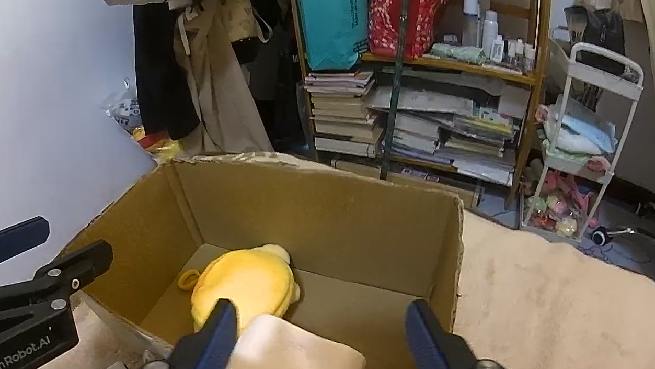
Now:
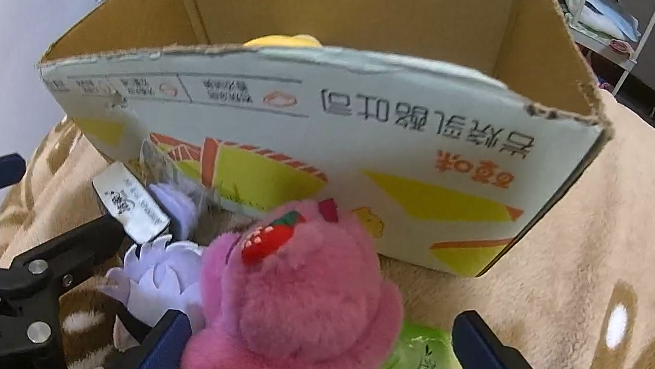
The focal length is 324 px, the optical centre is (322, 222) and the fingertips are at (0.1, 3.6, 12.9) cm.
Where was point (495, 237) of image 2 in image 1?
out of view
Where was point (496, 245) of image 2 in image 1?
out of view
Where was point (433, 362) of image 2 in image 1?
out of view
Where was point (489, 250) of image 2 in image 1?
out of view
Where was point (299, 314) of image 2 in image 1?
out of view
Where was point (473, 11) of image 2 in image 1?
[408, 236]
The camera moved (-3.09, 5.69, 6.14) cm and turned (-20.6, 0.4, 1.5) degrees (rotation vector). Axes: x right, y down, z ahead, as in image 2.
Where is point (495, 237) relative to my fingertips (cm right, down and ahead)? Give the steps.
Match in image 1: out of view, so can't triangulate
Estimated depth ≈ 11.0 cm
Right of the camera ≈ 6.6 cm
Down from the camera ≈ 0.6 cm
From the fingertips = (right, down, depth) - fingertips = (6.6, 0.6, 11.0) - (0.1, 3.6, 12.9) = (6.5, -3.0, -1.9) cm
Is that point where the fingertips would close? no
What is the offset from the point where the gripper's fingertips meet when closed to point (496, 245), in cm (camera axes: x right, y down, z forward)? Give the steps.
Match in image 1: out of view, so can't triangulate
Estimated depth ≈ 11.5 cm
Right of the camera ≈ 6.9 cm
Down from the camera ≈ 0.9 cm
From the fingertips = (right, down, depth) - fingertips = (6.9, 0.9, 11.5) - (0.1, 3.6, 12.9) = (6.8, -2.7, -1.4) cm
Is that point where the fingertips would close? no
